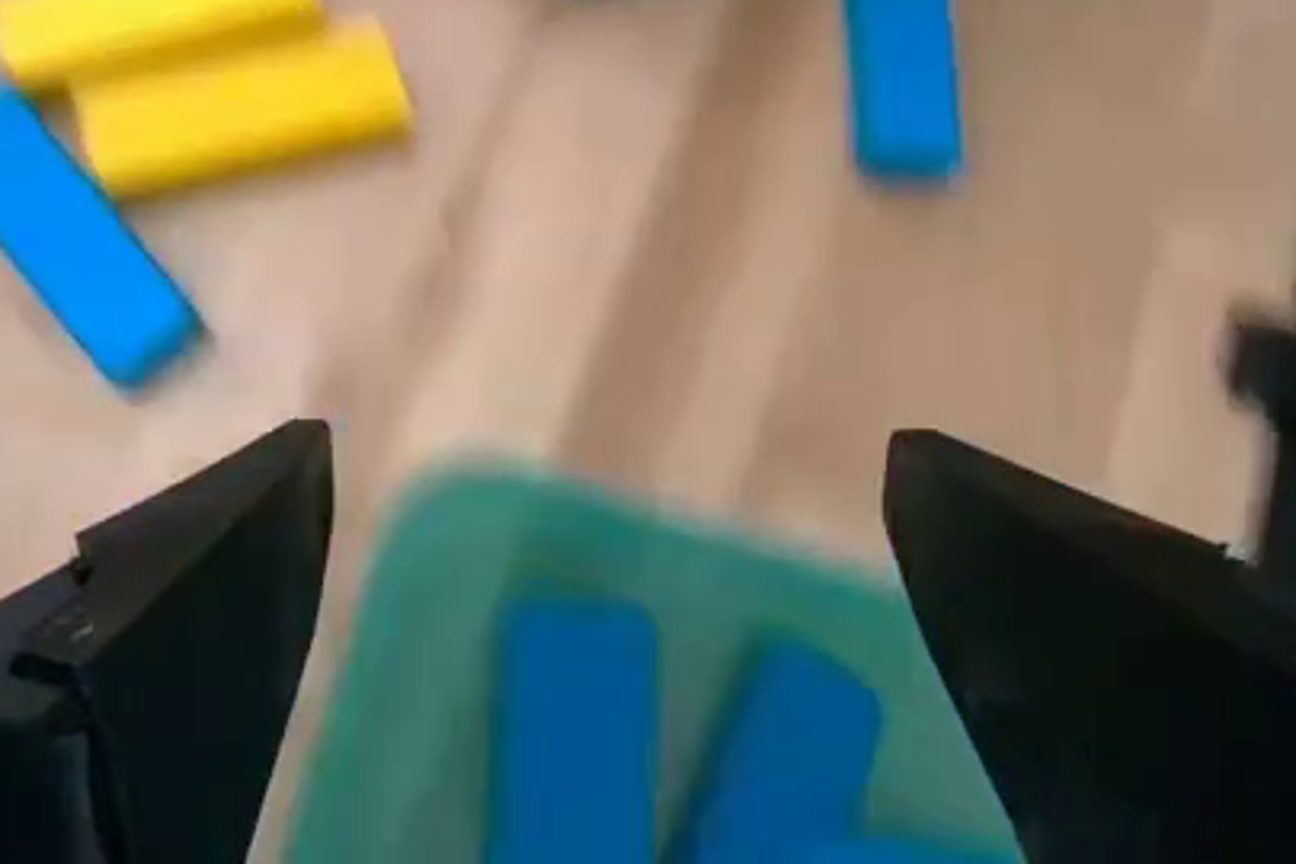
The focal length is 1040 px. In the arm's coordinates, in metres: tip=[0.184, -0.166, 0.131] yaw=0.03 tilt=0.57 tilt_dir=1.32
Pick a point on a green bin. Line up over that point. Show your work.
Green bin: pixel (427, 644)
Spot straight below the gripper: (448, 499)
Error right in the picture ≈ -0.004 m
Error up in the picture ≈ -0.033 m
Picture right, in the arm's axes = (cos(yaw), sin(yaw)) = (cos(0.03), sin(0.03)) = (1.000, 0.030)
Picture up, in the arm's axes = (-sin(yaw), cos(yaw)) = (-0.030, 1.000)
Move = error right × picture right + error up × picture up = -0.004 × (1.000, 0.030) + (-0.033) × (-0.030, 1.000) = (-0.003, -0.033) m
Goal = tip + move = (0.184, -0.166) + (-0.003, -0.033) = (0.181, -0.199) m
Length of the move = √((-0.003)² + (-0.033)²) = 0.033 m
Lined up before moving (within 0.02 m)? 0.033 ≥ 0.02, so no
